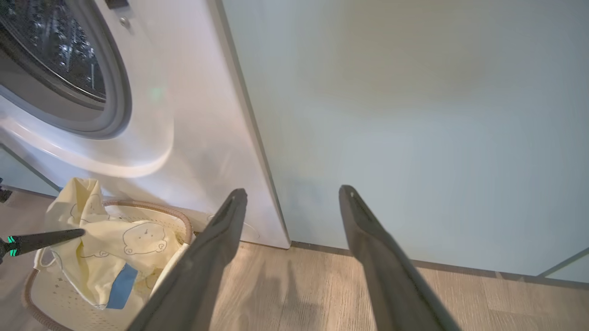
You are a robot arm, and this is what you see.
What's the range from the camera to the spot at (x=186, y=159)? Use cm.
Roughly 31.0cm.
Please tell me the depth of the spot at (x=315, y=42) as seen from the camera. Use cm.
Roughly 16.1cm.
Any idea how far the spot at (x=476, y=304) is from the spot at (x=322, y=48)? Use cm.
Roughly 53.0cm.
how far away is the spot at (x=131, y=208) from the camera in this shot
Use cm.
Roughly 47.1cm.
